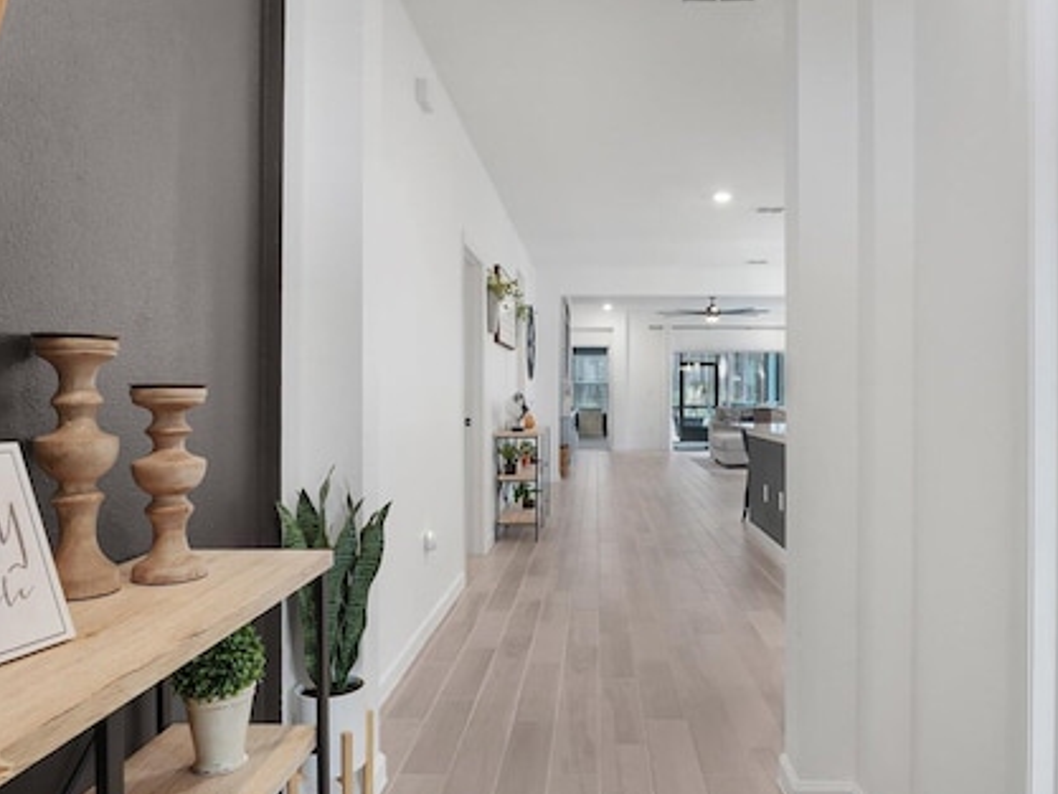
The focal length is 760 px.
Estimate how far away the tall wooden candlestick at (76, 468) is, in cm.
101.4
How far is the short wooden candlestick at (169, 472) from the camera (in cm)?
115.7
